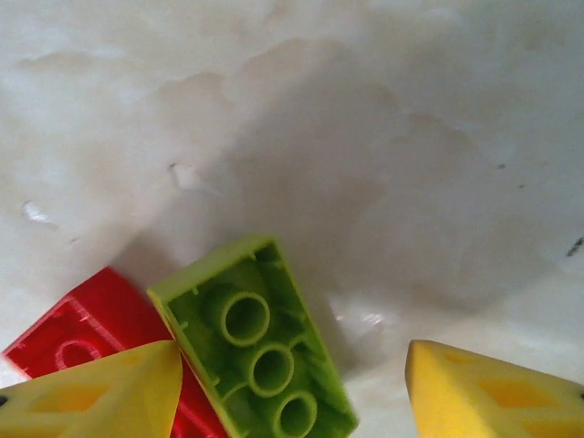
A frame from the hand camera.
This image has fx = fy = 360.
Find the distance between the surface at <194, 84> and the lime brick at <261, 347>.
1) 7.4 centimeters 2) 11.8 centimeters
1

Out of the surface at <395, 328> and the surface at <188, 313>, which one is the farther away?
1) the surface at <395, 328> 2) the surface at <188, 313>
1

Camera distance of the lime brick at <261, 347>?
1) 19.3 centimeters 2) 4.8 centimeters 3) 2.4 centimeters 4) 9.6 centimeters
4

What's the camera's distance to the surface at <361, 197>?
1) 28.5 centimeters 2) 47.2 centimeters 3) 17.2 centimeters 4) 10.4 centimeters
4

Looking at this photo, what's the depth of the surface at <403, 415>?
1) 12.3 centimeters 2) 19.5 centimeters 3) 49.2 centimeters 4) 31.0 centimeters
1

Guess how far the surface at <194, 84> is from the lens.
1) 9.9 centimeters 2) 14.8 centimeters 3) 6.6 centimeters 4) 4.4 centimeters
1

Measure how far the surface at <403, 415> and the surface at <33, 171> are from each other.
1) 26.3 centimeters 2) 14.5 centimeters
2

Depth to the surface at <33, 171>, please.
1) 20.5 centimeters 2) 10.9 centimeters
2

